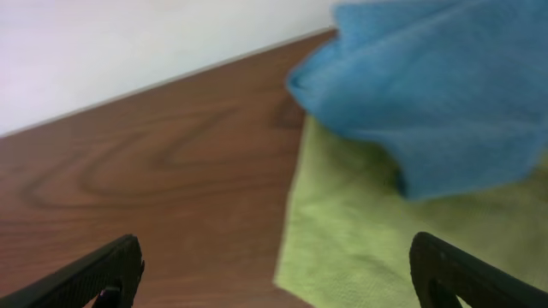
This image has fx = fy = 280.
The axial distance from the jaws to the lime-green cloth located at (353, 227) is 8.2cm.
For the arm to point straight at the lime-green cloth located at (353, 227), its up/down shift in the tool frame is 5.6cm down.
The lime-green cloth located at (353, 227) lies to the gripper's right.
